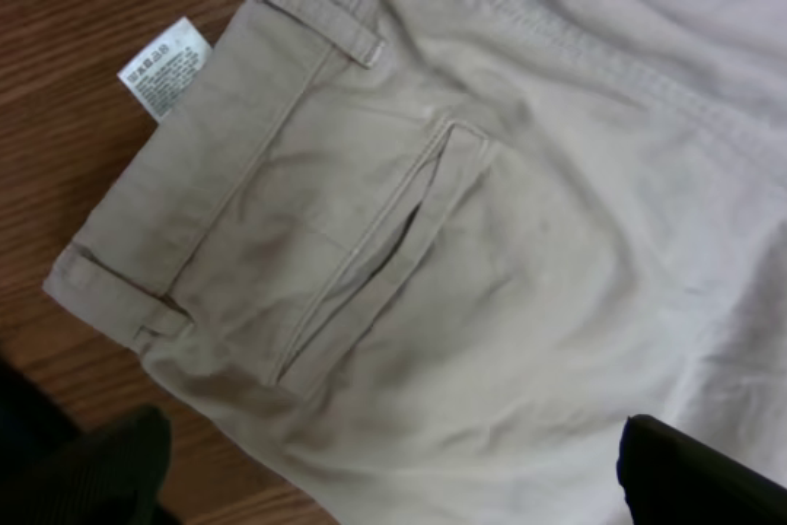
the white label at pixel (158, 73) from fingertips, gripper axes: Left by 9.9 centimetres, then up by 5.7 centimetres, then forward by 13.8 centimetres.
